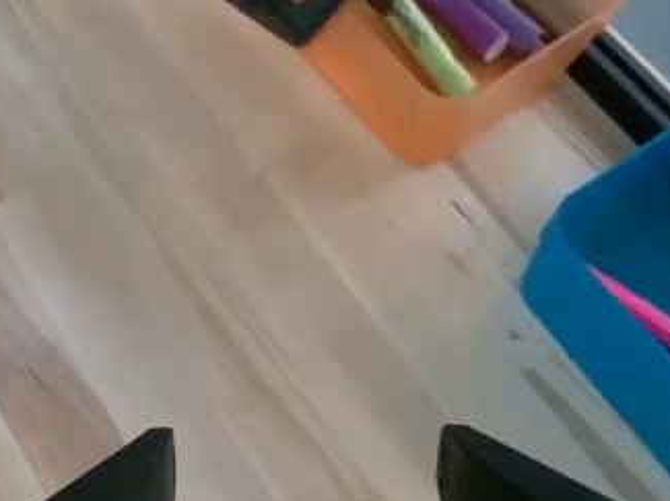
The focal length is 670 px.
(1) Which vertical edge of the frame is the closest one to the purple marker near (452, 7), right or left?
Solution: right
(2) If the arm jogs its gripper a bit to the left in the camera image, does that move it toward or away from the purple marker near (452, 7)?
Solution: away from
